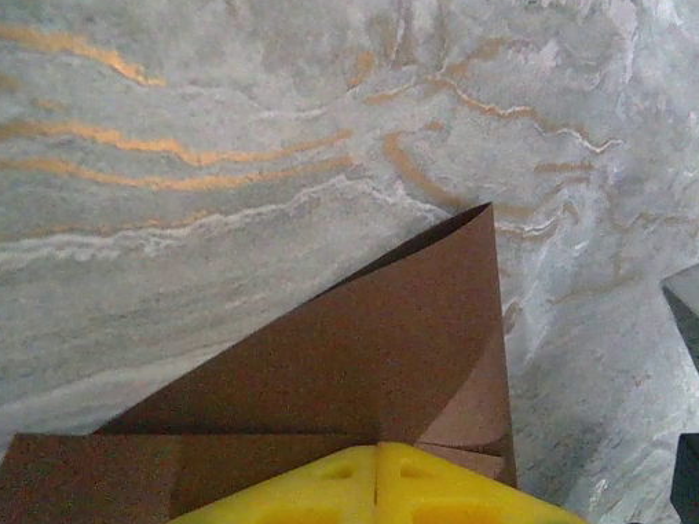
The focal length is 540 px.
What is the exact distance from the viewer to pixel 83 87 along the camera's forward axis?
53mm

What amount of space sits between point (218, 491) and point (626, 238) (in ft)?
0.38

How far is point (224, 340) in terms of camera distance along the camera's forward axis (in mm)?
69

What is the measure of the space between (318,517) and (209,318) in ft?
0.10

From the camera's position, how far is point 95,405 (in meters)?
0.06

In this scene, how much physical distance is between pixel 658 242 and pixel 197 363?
136 mm

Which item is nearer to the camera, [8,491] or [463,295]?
[8,491]

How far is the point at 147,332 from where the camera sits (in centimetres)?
6.3

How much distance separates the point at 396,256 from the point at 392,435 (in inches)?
1.28

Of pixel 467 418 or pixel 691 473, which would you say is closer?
pixel 467 418

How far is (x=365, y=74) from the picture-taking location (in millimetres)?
73

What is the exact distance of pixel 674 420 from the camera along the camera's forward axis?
201mm

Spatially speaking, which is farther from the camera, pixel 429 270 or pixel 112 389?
pixel 429 270

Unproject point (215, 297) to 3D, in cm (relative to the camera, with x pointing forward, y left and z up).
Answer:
(6.7, 1.7, -0.4)

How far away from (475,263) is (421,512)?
0.04 m

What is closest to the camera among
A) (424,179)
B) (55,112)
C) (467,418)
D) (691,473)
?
(55,112)

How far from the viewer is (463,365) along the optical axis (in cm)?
10.2

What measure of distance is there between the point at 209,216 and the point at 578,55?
81 millimetres

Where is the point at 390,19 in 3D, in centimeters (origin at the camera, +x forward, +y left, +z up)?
(7.4, -0.6, 3.3)

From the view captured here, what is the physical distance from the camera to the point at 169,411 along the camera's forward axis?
0.07 m

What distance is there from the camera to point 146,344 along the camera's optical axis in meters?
0.06

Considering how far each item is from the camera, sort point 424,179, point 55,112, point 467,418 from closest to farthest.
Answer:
1. point 55,112
2. point 424,179
3. point 467,418

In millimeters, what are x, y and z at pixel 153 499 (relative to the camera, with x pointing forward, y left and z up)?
(66, 24, -29)
